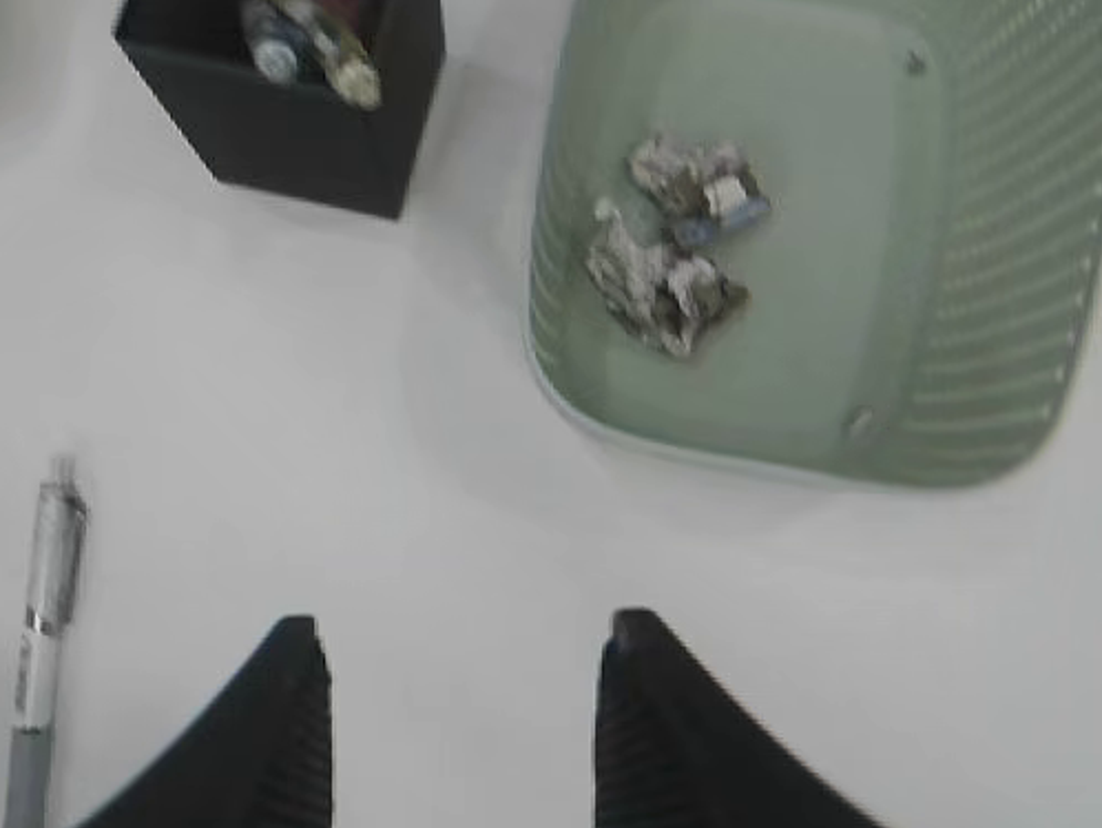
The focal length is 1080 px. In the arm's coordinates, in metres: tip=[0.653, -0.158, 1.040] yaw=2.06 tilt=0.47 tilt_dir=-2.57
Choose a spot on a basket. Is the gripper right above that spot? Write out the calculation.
Basket: pixel (919, 83)
Spot straight below the gripper: (478, 519)
Gap right in the picture ≈ 0.161 m
Gap up in the picture ≈ 0.156 m
Picture right, in the arm's axes = (cos(yaw), sin(yaw)) = (cos(2.06), sin(2.06)) = (-0.470, 0.883)
Picture up, in the arm's axes = (-sin(yaw), cos(yaw)) = (-0.883, -0.470)
Move = gap right × picture right + gap up × picture up = 0.161 × (-0.470, 0.883) + 0.156 × (-0.883, -0.470) = (-0.213, 0.069) m
Target = tip + move = (0.653, -0.158) + (-0.213, 0.069) = (0.440, -0.089) m
Length of the move = √((-0.213)² + 0.069²) = 0.224 m
Lined up (within 0.02 m)? 0.224 ≥ 0.02, so no
